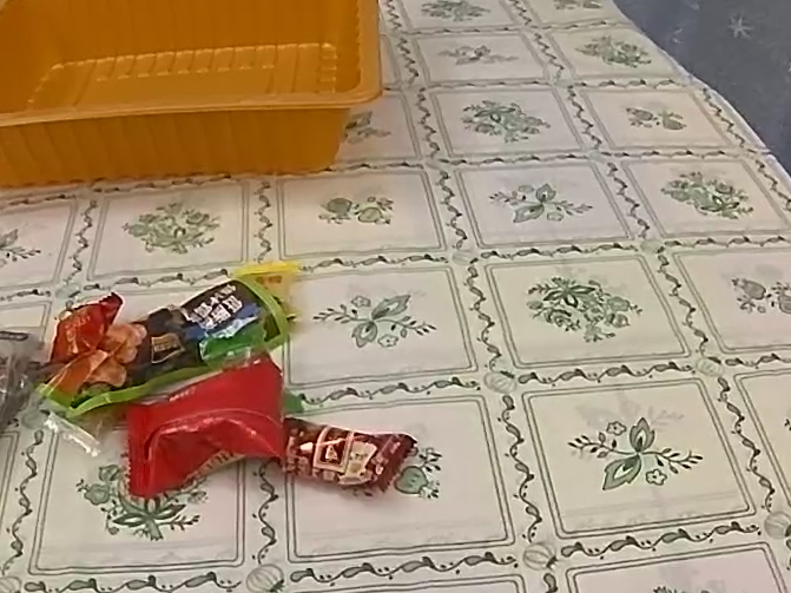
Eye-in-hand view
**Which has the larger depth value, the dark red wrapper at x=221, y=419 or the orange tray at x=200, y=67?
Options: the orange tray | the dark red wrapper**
the orange tray

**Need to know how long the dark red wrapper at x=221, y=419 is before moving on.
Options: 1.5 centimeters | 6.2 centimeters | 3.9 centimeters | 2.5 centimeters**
6.2 centimeters

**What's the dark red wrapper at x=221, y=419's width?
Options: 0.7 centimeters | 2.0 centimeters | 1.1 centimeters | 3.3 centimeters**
3.3 centimeters

